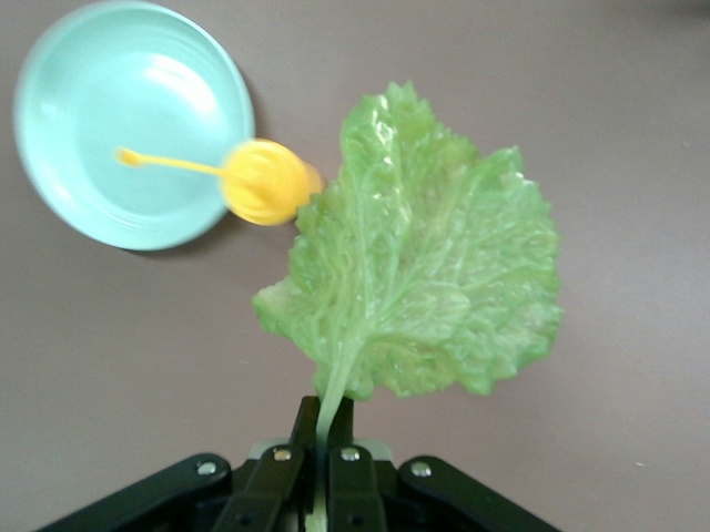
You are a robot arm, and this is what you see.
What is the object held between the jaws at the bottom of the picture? A green lettuce leaf
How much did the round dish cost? The photo can't show what the dish cost.
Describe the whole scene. A black gripper holds a ruffled green lettuce leaf by its stem above a plain grey-brown surface. Behind the leaf, toward the upper left, are a mint-green plate and a yellow object with a long thin spout that reaches over the plate.
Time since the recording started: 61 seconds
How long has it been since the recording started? It has been 61 seconds since the recording started.
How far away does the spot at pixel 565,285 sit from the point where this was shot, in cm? 37.6
